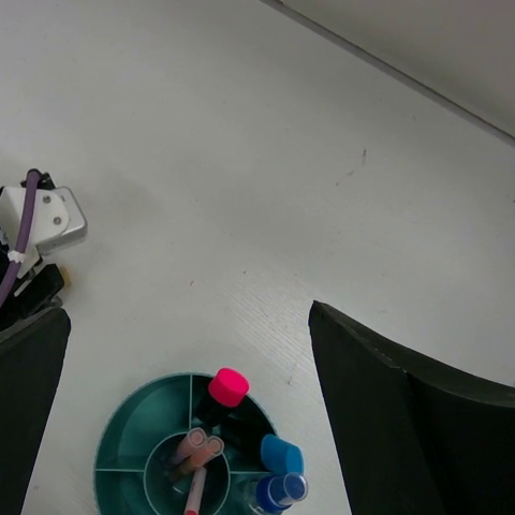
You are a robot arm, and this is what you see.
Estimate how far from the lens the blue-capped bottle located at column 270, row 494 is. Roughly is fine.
11 inches

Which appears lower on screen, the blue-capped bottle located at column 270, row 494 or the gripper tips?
the blue-capped bottle located at column 270, row 494

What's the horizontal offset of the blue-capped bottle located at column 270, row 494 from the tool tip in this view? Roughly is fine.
right by 2 inches

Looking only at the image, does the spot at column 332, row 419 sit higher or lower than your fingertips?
lower

